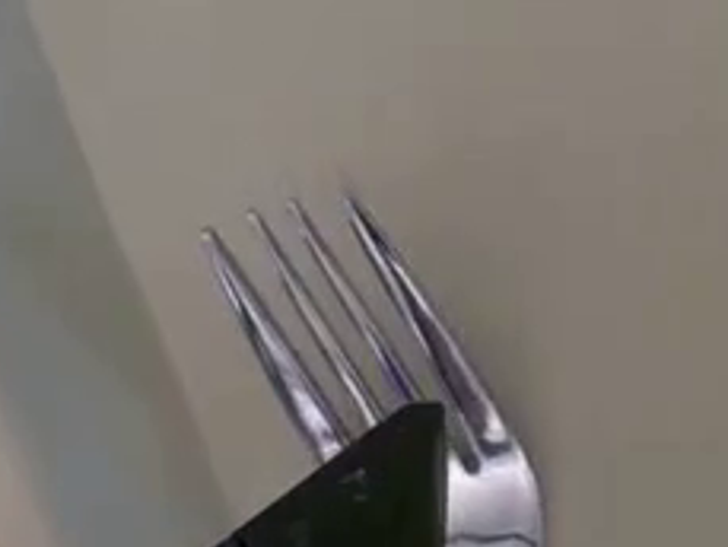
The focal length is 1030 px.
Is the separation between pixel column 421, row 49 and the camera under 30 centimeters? yes
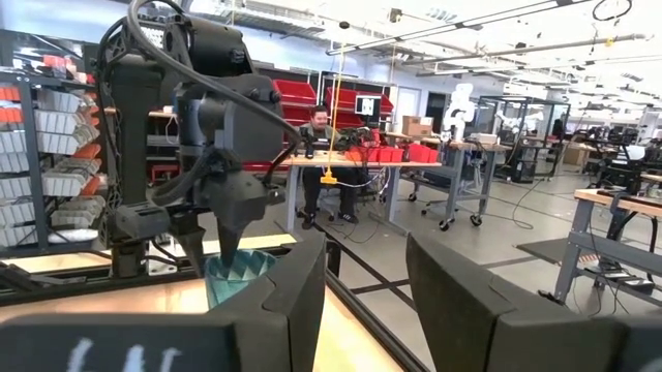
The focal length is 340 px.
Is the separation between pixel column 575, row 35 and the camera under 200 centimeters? no
